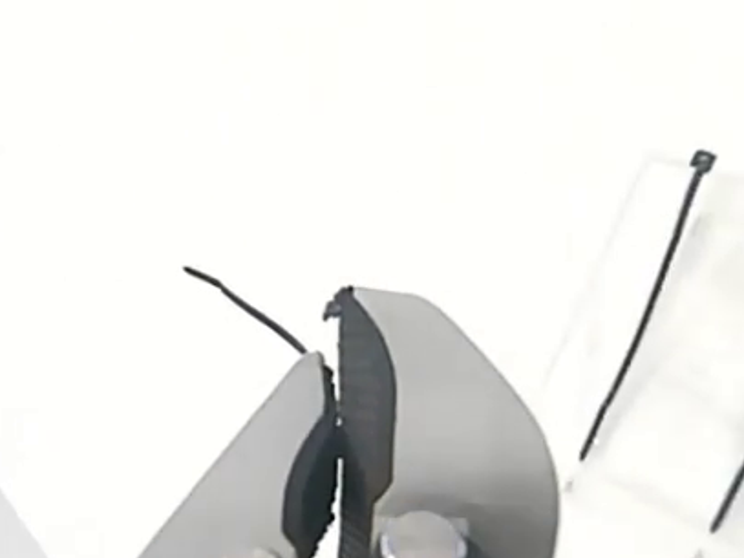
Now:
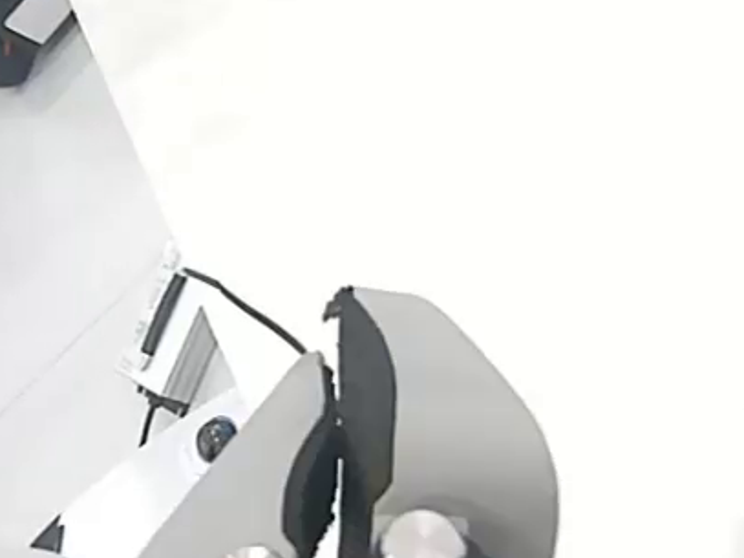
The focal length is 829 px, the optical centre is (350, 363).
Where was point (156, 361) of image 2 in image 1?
hidden
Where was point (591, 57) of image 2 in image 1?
[124, 133]
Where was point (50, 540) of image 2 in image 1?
out of view
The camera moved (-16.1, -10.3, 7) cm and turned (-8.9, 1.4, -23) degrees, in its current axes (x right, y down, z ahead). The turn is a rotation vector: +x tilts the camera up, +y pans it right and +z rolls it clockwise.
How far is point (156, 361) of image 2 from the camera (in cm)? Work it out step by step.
Same point in image 1: hidden, so can't triangulate
Estimated depth ≈ 134.7 cm
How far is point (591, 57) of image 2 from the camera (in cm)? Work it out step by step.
Same point in image 1: (124, 133)
Lens distortion: small
With the camera's turn undone = (124, 133) rotated by (8.9, -1.4, 23) degrees = (230, -93)
Disparity in x = 230 - 591 = -361 px
Pixels from centre = 230 - 350 = -120 px
Depth = (focal length * move right - pixels from centre * move ahead) / disparity = (829 * (-16.1) - (-120) * 7) / (-361) = (-13346.9 - (-840)) / (-361) = -12506.9 / (-361) = 34.6 cm
